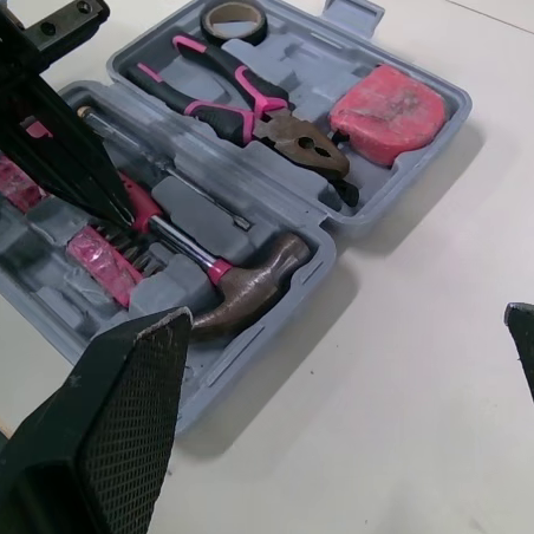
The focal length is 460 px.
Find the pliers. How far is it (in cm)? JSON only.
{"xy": [269, 124], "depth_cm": 26.1}
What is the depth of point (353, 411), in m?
0.20
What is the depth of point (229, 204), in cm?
23.9
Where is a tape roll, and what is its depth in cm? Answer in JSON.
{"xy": [228, 20], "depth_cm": 31.8}
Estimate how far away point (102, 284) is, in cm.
21.6
